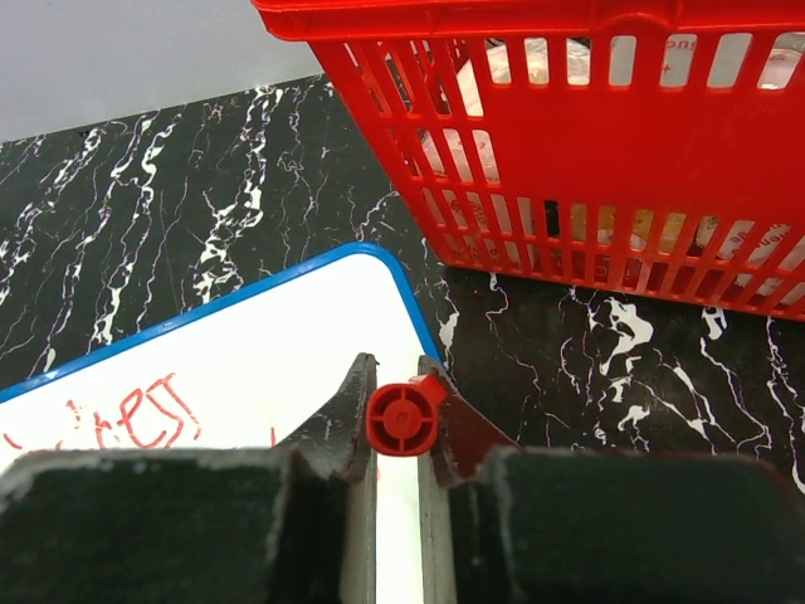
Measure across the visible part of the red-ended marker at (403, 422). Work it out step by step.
Physical size ≈ 1.6 cm
Opposite edges: (398, 455), (411, 378)
Apparent size = √((411 - 398)² + (455 - 378)²) = 78 px
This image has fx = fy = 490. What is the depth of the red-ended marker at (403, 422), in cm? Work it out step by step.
Depth = focal length · physical size / apparent size = 490 · 1.6 / 78 = 10.1 cm
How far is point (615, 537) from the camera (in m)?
0.03
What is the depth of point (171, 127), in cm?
58.5
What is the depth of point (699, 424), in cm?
29.5
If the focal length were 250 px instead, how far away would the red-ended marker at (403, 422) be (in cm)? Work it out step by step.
Depth = focal length · physical size / apparent size = 250 · 1.6 / 78 = 5.1 cm
